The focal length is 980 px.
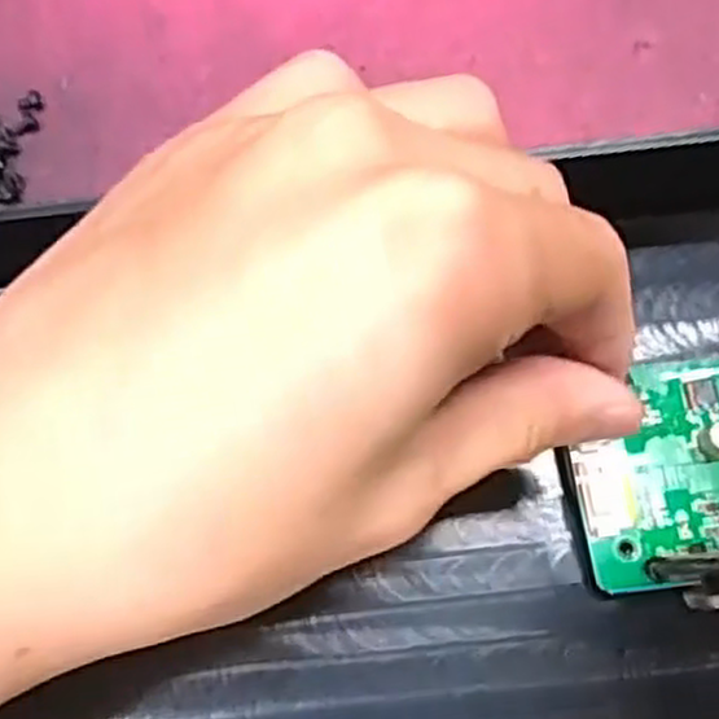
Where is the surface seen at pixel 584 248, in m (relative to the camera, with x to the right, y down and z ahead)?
(0.033, -0.017, 0.151)

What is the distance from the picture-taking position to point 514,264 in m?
0.133

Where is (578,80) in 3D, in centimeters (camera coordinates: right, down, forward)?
(5.6, -7.3, 26.1)

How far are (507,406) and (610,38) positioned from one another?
14.1 centimetres

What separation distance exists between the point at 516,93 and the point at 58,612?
0.185m

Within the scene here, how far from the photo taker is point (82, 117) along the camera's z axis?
0.249m

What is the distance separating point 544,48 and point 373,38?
4.5 centimetres

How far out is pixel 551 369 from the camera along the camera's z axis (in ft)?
0.584

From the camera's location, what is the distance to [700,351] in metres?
0.236

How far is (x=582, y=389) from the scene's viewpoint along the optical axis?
181 millimetres

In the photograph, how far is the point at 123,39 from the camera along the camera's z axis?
0.258 meters

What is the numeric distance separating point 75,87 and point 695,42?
164 mm

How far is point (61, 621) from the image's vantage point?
0.129 meters

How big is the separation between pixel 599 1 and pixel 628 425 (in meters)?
0.138

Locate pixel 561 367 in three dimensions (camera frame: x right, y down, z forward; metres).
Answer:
(0.035, 0.001, 0.179)

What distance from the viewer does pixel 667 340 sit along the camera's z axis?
0.237 metres

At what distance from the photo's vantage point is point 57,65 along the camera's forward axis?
0.832 ft
